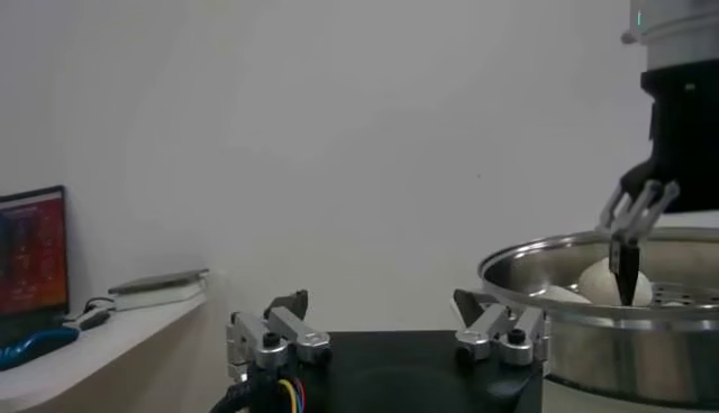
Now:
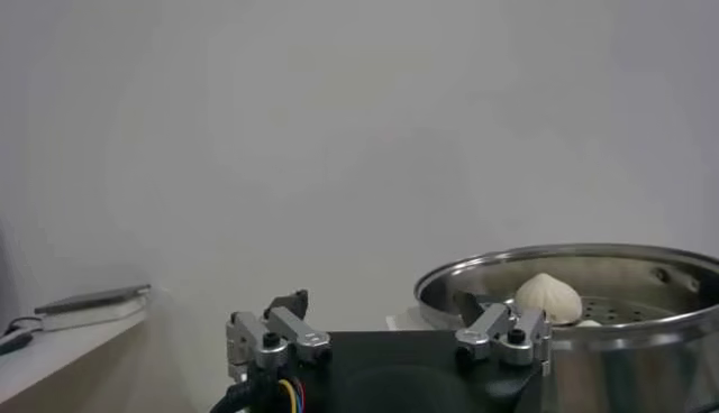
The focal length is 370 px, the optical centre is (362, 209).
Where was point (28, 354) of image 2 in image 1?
[105, 331]
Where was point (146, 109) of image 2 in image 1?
[203, 99]
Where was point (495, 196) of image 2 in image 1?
[551, 181]
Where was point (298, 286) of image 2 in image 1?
[350, 271]
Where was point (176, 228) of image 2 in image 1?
[233, 214]
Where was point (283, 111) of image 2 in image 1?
[334, 98]
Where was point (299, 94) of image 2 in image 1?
[350, 80]
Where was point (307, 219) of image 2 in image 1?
[358, 204]
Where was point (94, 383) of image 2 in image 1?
[160, 359]
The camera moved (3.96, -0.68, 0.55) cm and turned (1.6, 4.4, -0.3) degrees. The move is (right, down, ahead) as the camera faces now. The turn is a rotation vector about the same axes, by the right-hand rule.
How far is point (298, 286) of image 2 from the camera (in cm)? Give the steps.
In image 1: (350, 271)
Lens distortion: small
With the camera's turn undone = (350, 271) rotated by (-1.6, -4.4, 0.3) degrees = (321, 282)
Disparity in x = 321 - 298 = 23 px
Pixels from centre = 321 - 362 = -41 px
Depth = (focal length * move right - pixels from centre * move ahead) / disparity = (370 * 3.96 - (-41) * 0.55) / 23 = (1465.2 - (-22.55)) / 23 = 1487.75 / 23 = 64.7 cm
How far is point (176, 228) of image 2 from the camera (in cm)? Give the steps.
In image 1: (233, 214)
Lens distortion: small
With the camera's turn undone = (233, 214) rotated by (-1.6, -4.4, 0.3) degrees = (200, 224)
Disparity in x = 200 - 176 = 24 px
Pixels from centre = 200 - 362 = -162 px
Depth = (focal length * move right - pixels from centre * move ahead) / disparity = (370 * 3.96 - (-162) * 0.55) / 24 = (1465.2 - (-89.1)) / 24 = 1554.3 / 24 = 64.8 cm
